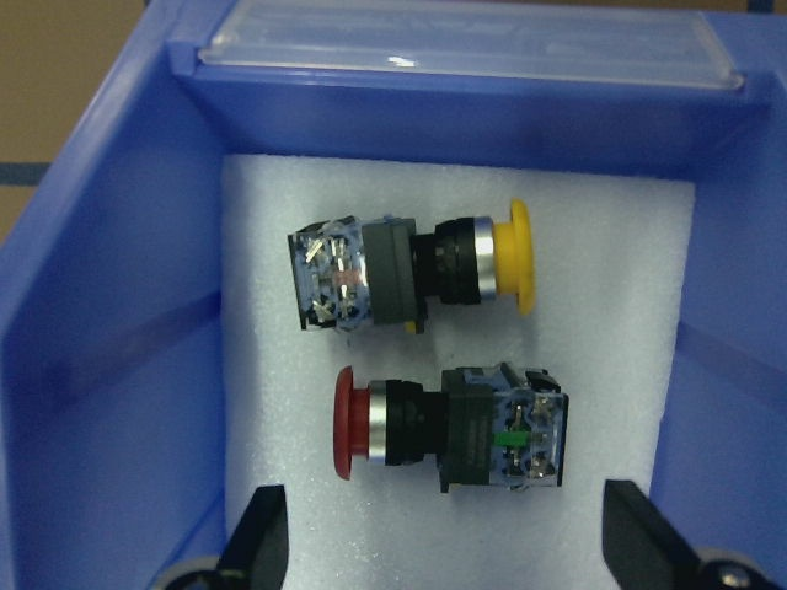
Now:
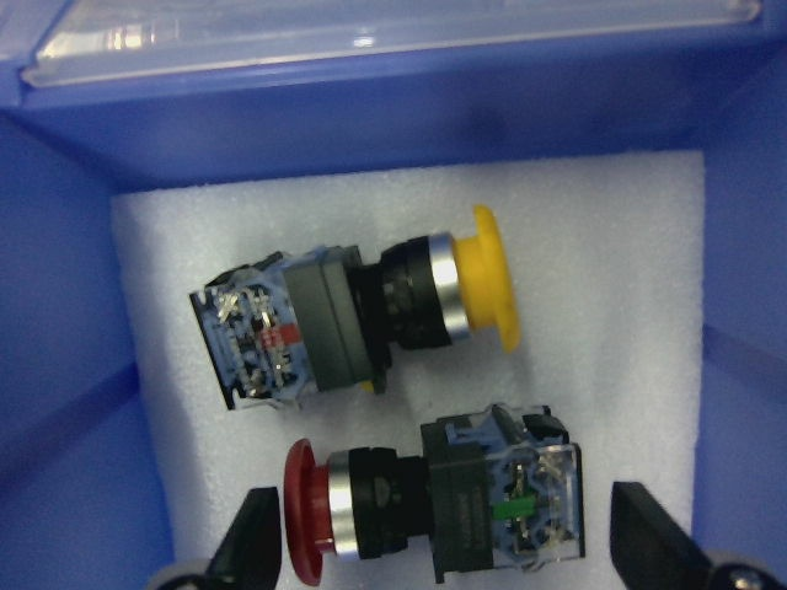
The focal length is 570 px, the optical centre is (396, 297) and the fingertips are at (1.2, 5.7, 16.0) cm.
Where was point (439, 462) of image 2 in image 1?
[457, 393]
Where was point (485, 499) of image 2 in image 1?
[489, 428]
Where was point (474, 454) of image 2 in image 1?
[485, 390]
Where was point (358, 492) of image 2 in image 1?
[392, 410]
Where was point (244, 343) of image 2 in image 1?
[323, 279]
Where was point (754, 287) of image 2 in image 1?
[720, 292]
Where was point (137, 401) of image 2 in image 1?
[216, 323]
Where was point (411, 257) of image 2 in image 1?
[460, 230]
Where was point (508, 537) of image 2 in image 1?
[503, 462]
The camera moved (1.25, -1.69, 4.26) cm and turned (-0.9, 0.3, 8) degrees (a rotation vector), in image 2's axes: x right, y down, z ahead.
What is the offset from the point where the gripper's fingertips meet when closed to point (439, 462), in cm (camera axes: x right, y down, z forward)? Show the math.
Match in image 1: (457, 393)
Lens distortion: small
Without the rotation = (457, 393) rotated by (0.9, -0.3, -8) degrees = (466, 375)
Shift in y = 375 - 462 = -87 px
Pixels from centre = 375 - 297 = 78 px
Depth = (focal length · move down - pixels from centre · move ahead) / shift = (570 · (-1.69) - 78 · 4.26) / (-87) = (-963.3 - 332.28) / (-87) = -1295.58 / (-87) = 14.9 cm
Right of the camera = (x - centre x) · depth / focal length = (439 - 396) · 14.9 / 570 = 1.1 cm
Down from the camera = (y - centre y) · depth / focal length = (462 - 297) · 14.9 / 570 = 4.3 cm
From the fingertips = (right, down, depth) - fingertips = (1.1, 4.3, 14.9) - (1.2, 5.7, 16.0) = (-0.1, -1.4, -1.1) cm
Between the fingers? maybe
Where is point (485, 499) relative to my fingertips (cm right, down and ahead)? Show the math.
Match in image 1: (489, 428)
Lens distortion: small
Without the rotation = (489, 428) rotated by (0.9, -0.3, -8) degrees = (502, 405)
Shift in y = 405 - 499 = -94 px
Pixels from centre = 405 - 297 = 108 px
Depth = (focal length · move down - pixels from centre · move ahead) / shift = (570 · (-1.69) - 108 · 4.26) / (-94) = (-963.3 - 460.08) / (-94) = -1423.38 / (-94) = 15.1 cm
Right of the camera = (x - centre x) · depth / focal length = (485 - 396) · 15.1 / 570 = 2.4 cm
Down from the camera = (y - centre y) · depth / focal length = (499 - 297) · 15.1 / 570 = 5.4 cm
From the fingertips = (right, down, depth) - fingertips = (2.4, 5.4, 15.1) - (1.2, 5.7, 16.0) = (1.2, -0.3, -0.9) cm
Between the fingers? yes
